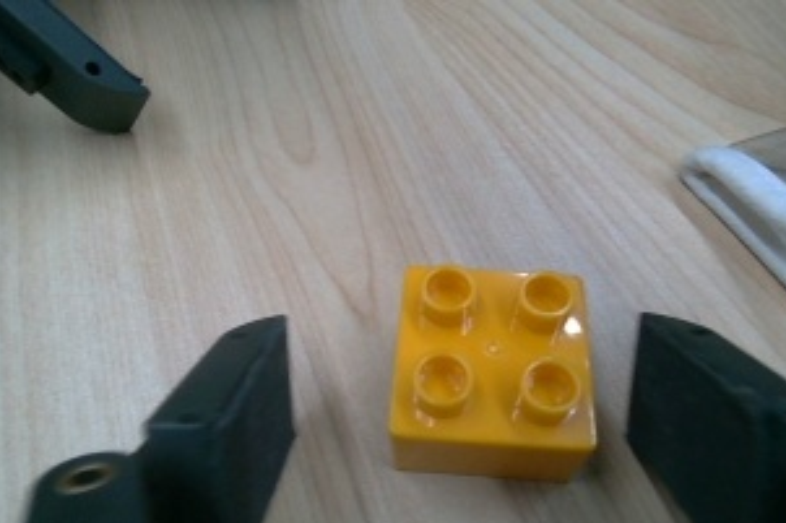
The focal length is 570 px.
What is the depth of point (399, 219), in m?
0.132
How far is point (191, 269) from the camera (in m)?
0.125
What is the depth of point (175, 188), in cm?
13.7
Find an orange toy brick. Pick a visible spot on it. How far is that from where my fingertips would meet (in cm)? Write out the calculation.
Where the fingertips would meet: at (457, 345), depth ≈ 11.2 cm
Orange toy brick: at (493, 394), depth ≈ 8.8 cm
Ahead = object depth - fingertip depth = 8.8 - 11.2 = -2.4 cm
Right of the fingertips ≈ 0.4 cm
Down from the fingertips ≈ 0.6 cm
Total distance = √(ahead² + right² + down²) = √((-2.4)² + 0.4² + 0.6²) = 2.5 cm
